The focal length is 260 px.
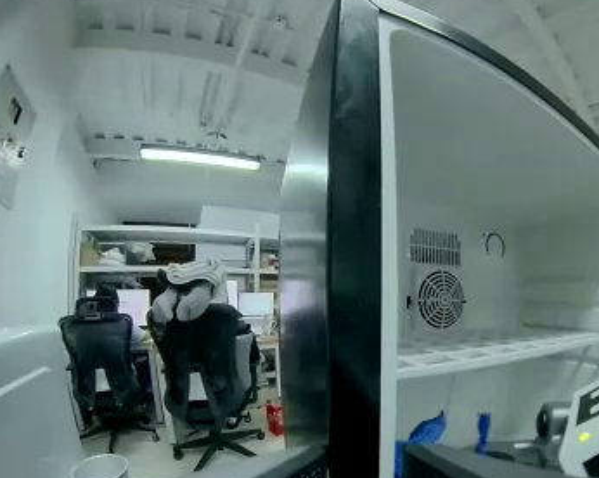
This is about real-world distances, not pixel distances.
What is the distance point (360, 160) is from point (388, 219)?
0.026 m

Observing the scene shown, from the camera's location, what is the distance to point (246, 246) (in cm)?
350.4

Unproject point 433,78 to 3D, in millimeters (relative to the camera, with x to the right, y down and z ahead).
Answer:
(81, -112, 155)

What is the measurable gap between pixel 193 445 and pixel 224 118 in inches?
118.89

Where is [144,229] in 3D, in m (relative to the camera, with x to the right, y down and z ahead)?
(-1.712, -0.168, 2.888)

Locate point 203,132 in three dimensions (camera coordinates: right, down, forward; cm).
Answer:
(-109.7, -122.2, 305.2)

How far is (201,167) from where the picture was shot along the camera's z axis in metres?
3.621

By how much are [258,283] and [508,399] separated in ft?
10.168

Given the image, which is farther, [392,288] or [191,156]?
[191,156]

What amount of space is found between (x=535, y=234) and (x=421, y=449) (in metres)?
0.431

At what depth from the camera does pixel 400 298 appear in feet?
1.021

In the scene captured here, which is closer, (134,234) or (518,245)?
(518,245)

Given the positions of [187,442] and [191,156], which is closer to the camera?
[187,442]

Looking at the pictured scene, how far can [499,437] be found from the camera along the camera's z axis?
0.272m

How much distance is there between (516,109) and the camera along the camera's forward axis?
0.158 m

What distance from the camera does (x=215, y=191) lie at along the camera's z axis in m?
3.775

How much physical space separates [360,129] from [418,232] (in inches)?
10.59

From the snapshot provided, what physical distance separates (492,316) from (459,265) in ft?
0.337

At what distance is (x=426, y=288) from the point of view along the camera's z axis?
31.0 centimetres

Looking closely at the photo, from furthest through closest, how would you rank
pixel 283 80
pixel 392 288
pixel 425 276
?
pixel 283 80 > pixel 425 276 > pixel 392 288

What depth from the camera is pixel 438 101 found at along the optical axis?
17.2cm

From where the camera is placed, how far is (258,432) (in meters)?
1.767

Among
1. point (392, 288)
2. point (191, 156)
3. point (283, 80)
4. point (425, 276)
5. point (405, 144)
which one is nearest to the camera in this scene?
point (392, 288)
